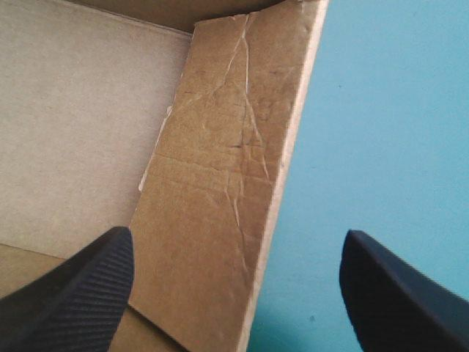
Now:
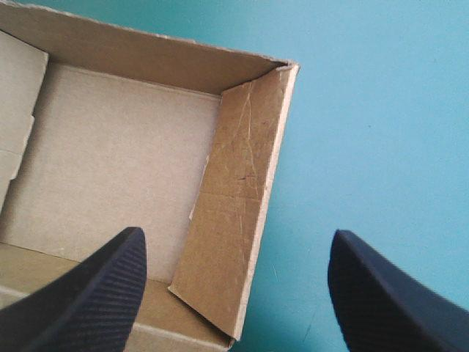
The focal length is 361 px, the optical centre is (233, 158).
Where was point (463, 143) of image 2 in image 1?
[439, 110]
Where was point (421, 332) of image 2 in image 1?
on the gripper
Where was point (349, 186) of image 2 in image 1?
[309, 158]
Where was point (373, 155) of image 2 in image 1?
[339, 121]
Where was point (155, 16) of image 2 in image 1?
out of view
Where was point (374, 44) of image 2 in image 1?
out of view
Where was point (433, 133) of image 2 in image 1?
[407, 98]
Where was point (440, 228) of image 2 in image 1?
[408, 208]
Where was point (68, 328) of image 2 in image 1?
on the gripper
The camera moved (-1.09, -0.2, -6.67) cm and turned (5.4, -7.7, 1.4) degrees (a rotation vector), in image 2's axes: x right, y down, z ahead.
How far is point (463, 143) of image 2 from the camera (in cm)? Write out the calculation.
Same point in image 1: (439, 110)
Lens distortion: small
With the camera's turn undone = (439, 110) rotated by (-5.4, 7.7, -1.4) degrees = (506, 135)
Disparity in x = 506 − 463 = 43 px
Pixels from centre = 506 − 233 = 273 px
Depth = (focal length × move right − pixels from centre × move ahead) ÷ disparity = (361 × (-1.09) − 273 × (-6.67)) ÷ 43 = (-393.49 − (-1820.91)) ÷ 43 = 1427.42 ÷ 43 = 33.2 cm
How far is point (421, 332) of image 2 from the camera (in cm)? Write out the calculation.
Same point in image 1: it moves with the camera, so can't triangulate
Estimated depth ≈ 6.7 cm
